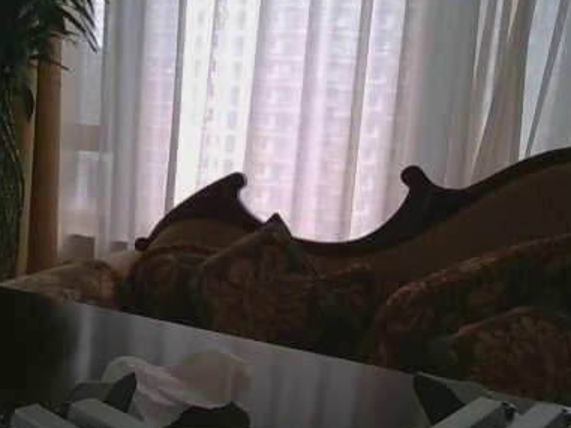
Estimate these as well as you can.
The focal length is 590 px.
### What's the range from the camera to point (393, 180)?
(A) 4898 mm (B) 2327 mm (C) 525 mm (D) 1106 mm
(B) 2327 mm

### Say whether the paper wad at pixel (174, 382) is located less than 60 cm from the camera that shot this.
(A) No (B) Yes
(B) Yes

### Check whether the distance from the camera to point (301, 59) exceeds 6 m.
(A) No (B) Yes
(A) No

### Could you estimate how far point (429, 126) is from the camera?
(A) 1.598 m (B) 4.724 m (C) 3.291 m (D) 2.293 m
(D) 2.293 m

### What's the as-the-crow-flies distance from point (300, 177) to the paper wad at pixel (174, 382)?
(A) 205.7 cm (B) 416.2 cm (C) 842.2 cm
(A) 205.7 cm

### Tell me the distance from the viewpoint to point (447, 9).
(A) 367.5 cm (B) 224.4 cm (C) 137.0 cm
(B) 224.4 cm

